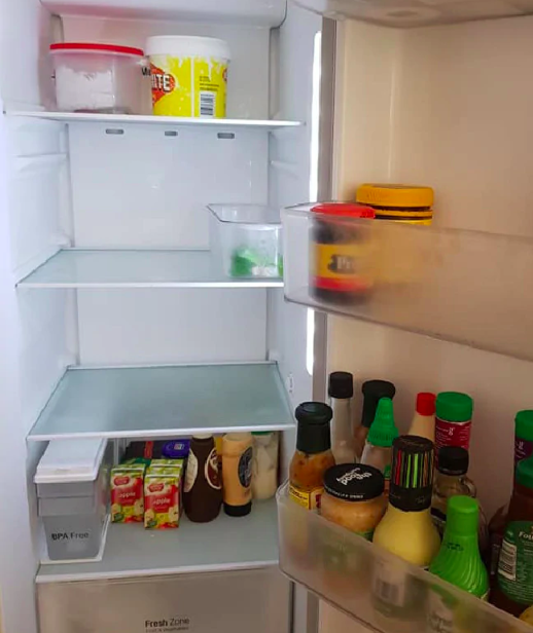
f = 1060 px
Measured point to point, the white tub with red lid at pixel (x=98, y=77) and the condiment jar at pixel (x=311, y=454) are 0.68 m apart.
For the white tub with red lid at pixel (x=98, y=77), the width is 0.13 m.
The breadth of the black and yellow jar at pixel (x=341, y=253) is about 0.06 m.
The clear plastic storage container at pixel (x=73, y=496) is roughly 0.11 m across.
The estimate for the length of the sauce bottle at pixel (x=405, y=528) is 0.20 m.
